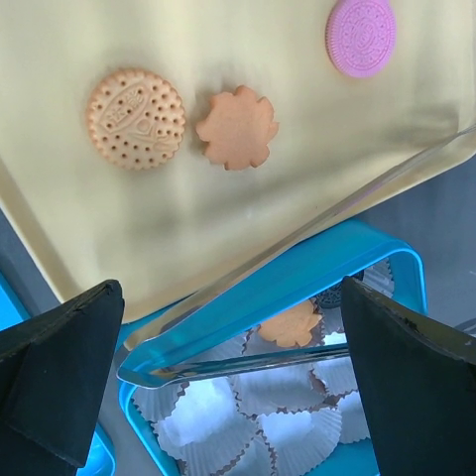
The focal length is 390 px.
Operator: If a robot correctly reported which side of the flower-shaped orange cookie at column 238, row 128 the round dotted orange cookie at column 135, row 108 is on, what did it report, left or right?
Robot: left
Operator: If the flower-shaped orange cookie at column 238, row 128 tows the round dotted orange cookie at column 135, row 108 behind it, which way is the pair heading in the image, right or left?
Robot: right
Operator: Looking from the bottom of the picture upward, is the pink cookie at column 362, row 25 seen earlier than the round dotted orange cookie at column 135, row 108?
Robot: no
